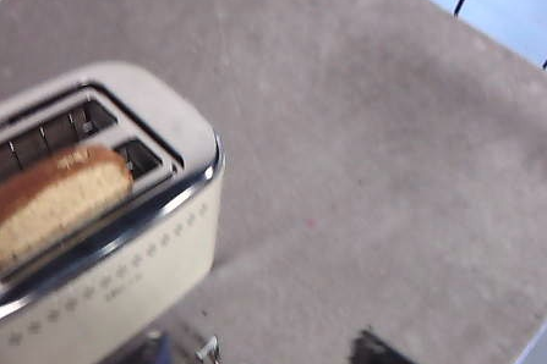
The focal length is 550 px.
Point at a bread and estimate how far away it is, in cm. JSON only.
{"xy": [45, 202], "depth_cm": 34.9}
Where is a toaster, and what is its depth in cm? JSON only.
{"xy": [15, 332], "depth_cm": 35.8}
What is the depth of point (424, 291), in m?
0.586
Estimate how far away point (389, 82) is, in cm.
76.0
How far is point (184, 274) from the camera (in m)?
0.499
